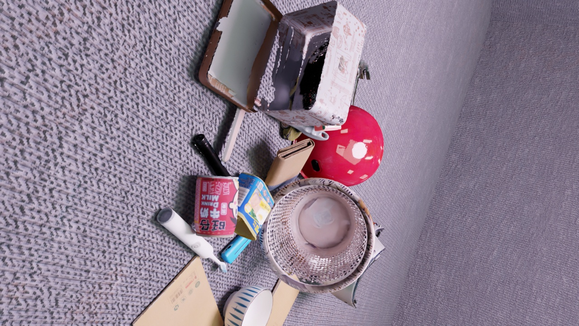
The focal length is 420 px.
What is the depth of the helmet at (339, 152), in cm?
95.4
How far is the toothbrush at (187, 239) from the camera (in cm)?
68.5
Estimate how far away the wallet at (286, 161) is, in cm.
80.4
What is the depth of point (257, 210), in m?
0.729
